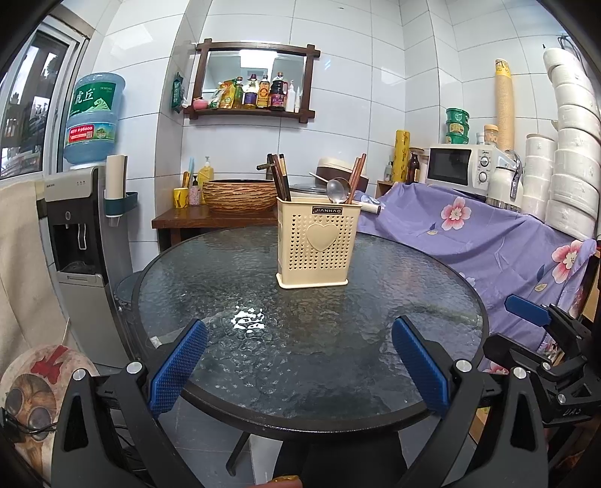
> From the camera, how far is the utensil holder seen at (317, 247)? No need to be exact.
40cm.
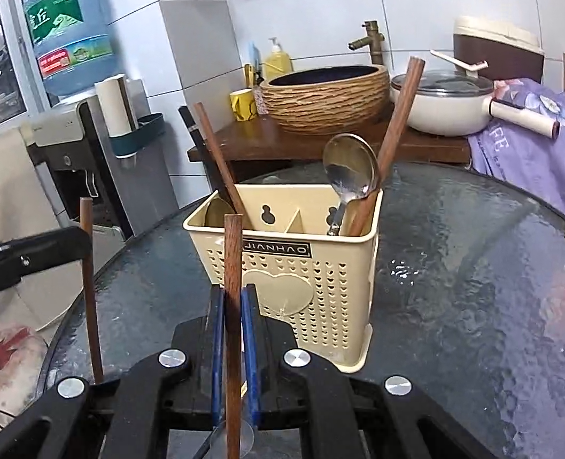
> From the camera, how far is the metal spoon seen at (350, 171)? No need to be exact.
23cm.
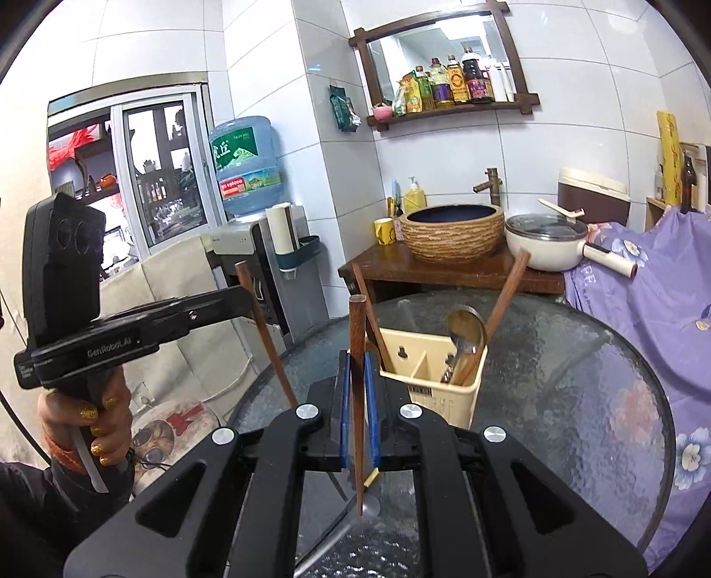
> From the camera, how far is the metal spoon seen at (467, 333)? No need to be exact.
25cm.
